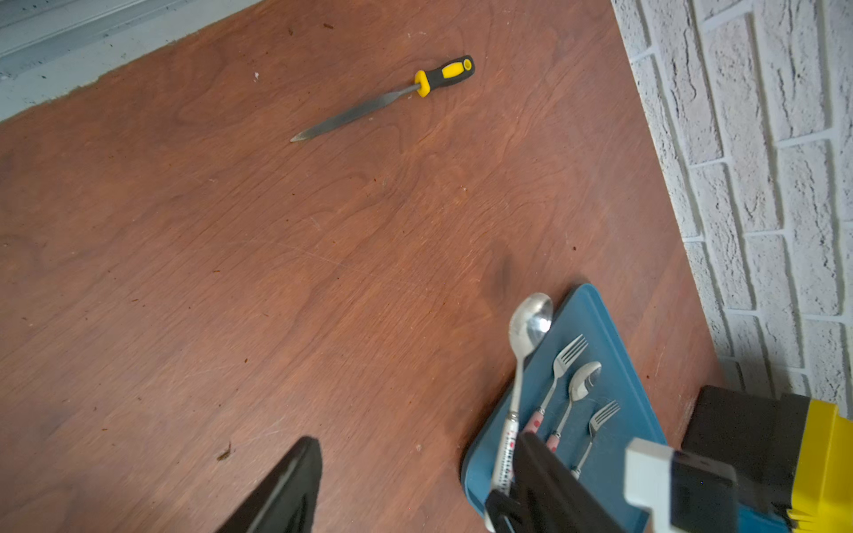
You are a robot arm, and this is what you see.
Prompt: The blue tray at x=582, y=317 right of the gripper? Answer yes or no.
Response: Yes

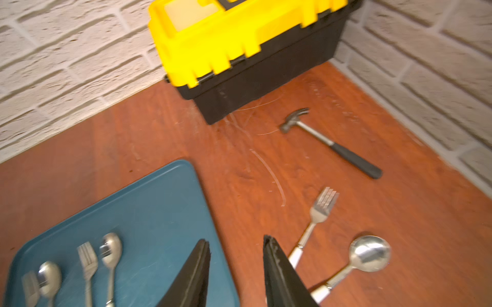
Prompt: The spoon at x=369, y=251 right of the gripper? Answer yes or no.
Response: Yes

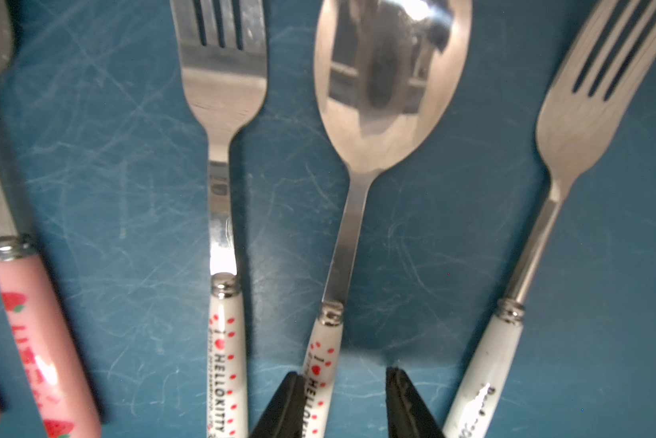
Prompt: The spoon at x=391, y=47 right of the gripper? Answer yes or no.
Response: Yes

